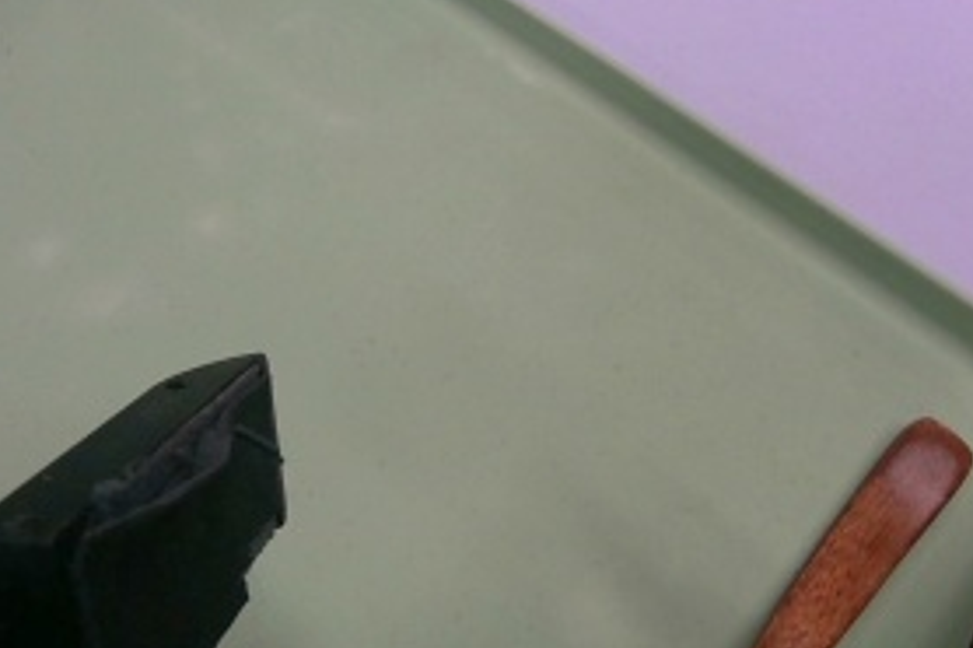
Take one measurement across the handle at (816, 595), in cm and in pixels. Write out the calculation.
Physical size ~ 1.4 cm
Endpoints: (795, 579), (851, 621)
Size in pixels = sqrt((851 - 795)**2 + (621 - 579)**2) = 70 px
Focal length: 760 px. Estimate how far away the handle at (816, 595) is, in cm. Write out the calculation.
Depth = focal length * physical size / size in pixels = 760 * 1.4 / 70 = 15.2 cm
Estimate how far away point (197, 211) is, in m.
0.204
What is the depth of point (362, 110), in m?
0.222
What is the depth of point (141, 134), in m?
0.217
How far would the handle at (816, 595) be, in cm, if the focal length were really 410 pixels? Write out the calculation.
Depth = focal length * physical size / size in pixels = 410 * 1.4 / 70 = 8.2 cm
